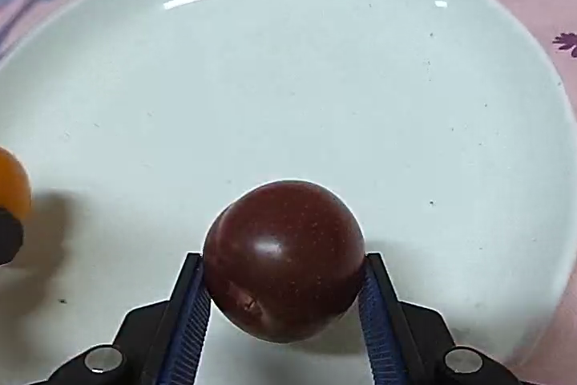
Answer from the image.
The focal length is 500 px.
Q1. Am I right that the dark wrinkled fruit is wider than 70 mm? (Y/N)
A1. N

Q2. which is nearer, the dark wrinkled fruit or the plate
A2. the dark wrinkled fruit

